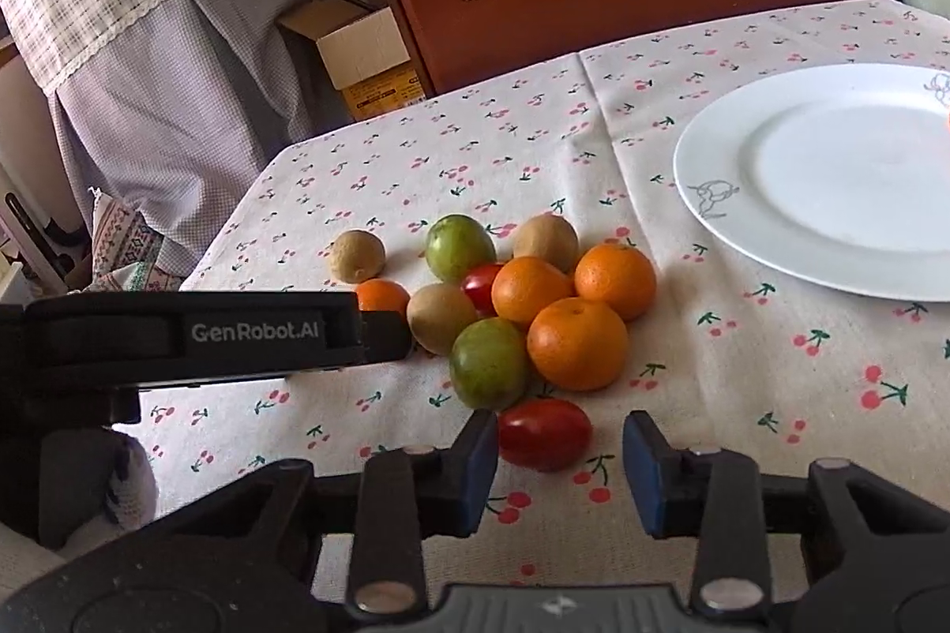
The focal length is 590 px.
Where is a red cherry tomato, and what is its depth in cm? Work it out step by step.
Location: (546, 433)
Endpoints: (545, 398), (545, 471)
Span in the image = 471 − 398 = 73 px
Physical span ≈ 2.1 cm
Depth = focal length × physical span ÷ span in the image = 590 × 2.1 ÷ 73 = 17.0 cm
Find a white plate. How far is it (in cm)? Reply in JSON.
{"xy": [839, 177], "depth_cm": 23.6}
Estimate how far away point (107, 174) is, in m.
0.53
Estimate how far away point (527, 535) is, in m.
0.15
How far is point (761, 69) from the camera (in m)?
0.35
